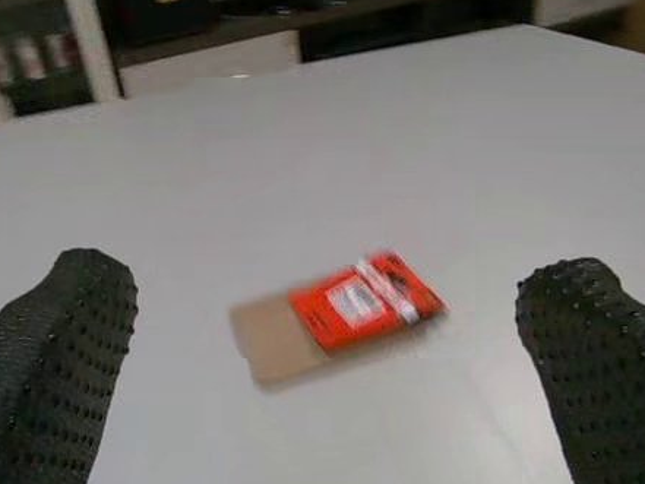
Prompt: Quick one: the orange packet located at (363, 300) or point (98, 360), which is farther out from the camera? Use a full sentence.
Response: Comparing how far point (98, 360) and the orange packet located at (363, 300) are from the camera, the farther is the orange packet located at (363, 300).

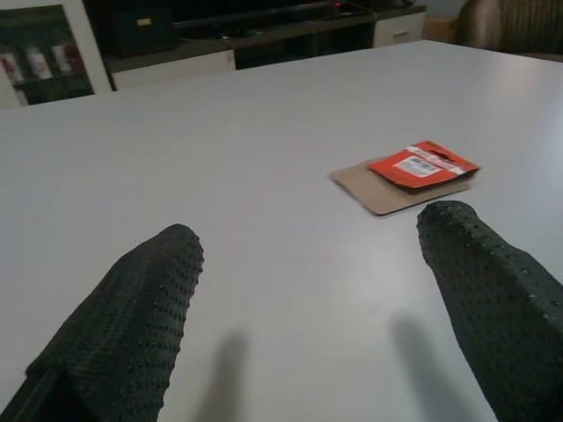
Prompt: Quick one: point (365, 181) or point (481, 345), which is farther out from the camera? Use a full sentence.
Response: Comparing how far point (481, 345) and point (365, 181) are from the camera, the farther is point (365, 181).

